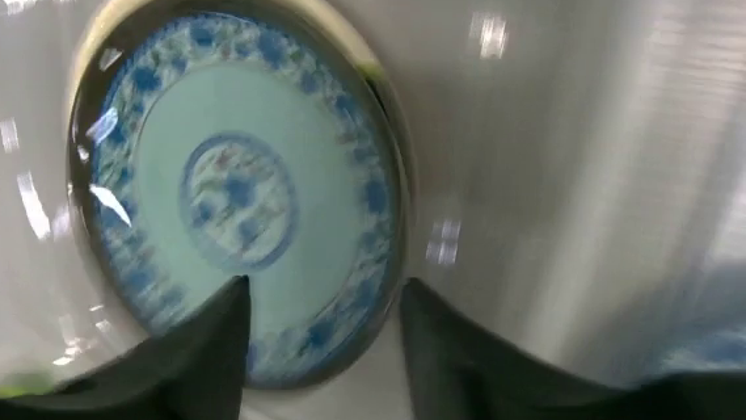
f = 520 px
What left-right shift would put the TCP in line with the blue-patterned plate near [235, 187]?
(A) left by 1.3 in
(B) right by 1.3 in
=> (A)
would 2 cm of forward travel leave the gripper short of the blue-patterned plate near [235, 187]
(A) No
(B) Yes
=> (B)
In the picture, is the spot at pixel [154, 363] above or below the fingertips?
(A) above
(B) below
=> (B)
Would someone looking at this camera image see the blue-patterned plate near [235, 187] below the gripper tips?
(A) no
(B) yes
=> (A)
